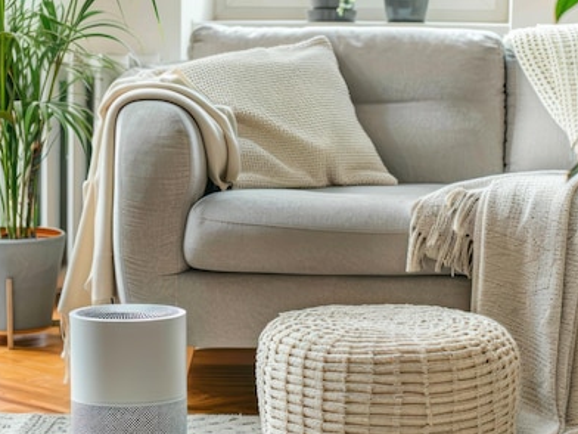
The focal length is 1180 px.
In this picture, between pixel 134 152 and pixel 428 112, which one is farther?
pixel 428 112

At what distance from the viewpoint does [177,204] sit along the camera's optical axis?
94.6 inches

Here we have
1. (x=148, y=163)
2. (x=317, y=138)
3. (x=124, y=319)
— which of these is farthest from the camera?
(x=317, y=138)

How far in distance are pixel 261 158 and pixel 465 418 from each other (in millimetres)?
1013

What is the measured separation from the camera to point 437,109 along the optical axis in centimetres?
309

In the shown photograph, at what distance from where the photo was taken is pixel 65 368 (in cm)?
257

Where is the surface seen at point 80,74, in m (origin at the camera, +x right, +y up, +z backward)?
(-0.55, 0.37, -3.10)

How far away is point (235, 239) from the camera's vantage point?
237cm

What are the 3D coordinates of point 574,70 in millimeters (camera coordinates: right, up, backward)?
(722, 371, -2970)

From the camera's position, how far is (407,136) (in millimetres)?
3070

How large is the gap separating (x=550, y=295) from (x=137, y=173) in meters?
0.85

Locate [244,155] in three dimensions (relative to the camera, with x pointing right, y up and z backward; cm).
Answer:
(-10, 14, -275)

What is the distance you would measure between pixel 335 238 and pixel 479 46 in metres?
1.01

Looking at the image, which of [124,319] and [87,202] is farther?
[87,202]

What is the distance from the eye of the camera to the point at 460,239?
2377 millimetres

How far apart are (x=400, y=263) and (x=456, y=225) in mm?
136

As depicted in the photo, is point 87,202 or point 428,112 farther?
point 428,112

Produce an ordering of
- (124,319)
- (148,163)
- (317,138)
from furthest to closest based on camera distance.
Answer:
1. (317,138)
2. (148,163)
3. (124,319)

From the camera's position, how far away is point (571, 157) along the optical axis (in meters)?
3.00

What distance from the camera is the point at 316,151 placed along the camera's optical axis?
2847 millimetres

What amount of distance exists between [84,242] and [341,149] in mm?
706

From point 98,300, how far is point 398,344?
30.4 inches

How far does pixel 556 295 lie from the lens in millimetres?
2274
